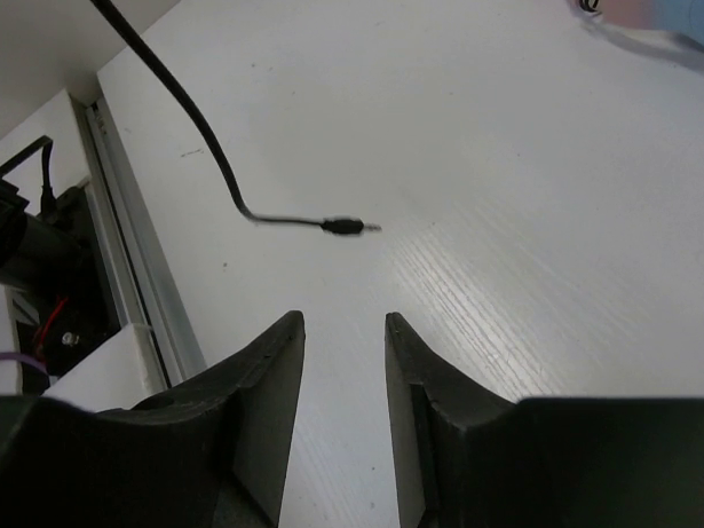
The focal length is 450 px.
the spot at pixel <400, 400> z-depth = 10.2 centimetres
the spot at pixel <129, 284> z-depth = 39.6 centimetres
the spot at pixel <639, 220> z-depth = 24.3 centimetres
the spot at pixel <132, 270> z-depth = 40.6 centimetres
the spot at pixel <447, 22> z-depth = 36.5 centimetres
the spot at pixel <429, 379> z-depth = 8.8 centimetres
